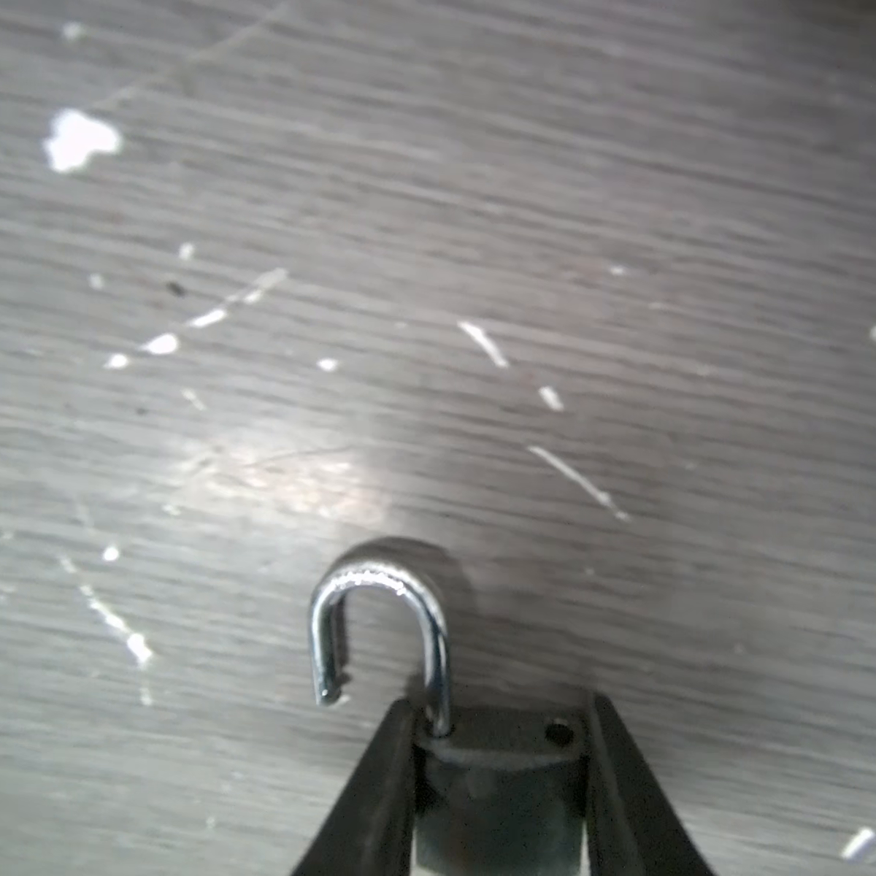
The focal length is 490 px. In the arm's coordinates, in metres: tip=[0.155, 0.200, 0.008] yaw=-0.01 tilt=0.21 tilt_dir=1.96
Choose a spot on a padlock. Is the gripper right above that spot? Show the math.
Padlock: at (498, 789)
Spot straight below the gripper: (495, 723)
Error right in the picture ≈ 0.001 m
Error up in the picture ≈ 0.000 m
Picture right, in the arm's axes = (cos(yaw), sin(yaw)) = (cos(-0.01), sin(-0.01)) = (1.000, -0.010)
Picture up, in the arm's axes = (-sin(yaw), cos(yaw)) = (0.010, 1.000)
Move = error right × picture right + error up × picture up = 0.001 × (1.000, -0.010) + 0.000 × (0.010, 1.000) = (0.001, 0.000) m
New position = tip + move = (0.155, 0.200) + (0.001, 0.000) = (0.156, 0.200) m
Length of the move = √(0.001² + 0.000²) = 0.001 m
Lined up (within 0.02 m)? 0.001 < 0.02, so yes
